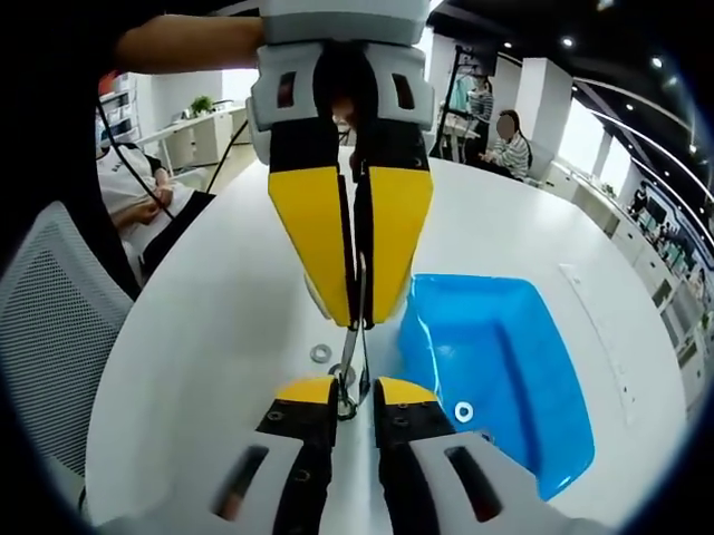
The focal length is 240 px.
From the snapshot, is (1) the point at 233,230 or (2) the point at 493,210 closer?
(1) the point at 233,230

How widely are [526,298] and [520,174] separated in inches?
80.26

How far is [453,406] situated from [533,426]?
7.9 centimetres

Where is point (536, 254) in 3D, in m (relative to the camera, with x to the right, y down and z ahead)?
(0.283, -0.029, 0.298)

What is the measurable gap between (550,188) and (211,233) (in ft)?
11.235

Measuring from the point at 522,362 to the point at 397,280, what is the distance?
17.4 cm

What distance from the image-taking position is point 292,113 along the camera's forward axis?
6.6 centimetres

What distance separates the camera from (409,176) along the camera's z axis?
67 millimetres

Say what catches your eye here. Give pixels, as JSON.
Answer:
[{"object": "tweezers", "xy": [354, 354]}]

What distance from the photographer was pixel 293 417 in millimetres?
67

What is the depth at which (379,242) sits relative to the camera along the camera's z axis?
2.57 inches

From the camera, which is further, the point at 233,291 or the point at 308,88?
the point at 233,291

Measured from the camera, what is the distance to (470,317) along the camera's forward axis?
0.609 ft

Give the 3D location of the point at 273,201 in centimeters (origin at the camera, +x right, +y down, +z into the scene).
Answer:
(-2.4, -2.0, 6.2)

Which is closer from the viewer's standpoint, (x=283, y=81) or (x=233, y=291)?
(x=283, y=81)

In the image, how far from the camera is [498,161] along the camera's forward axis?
1588 mm

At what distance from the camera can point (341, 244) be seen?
64mm

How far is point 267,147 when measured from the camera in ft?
0.228
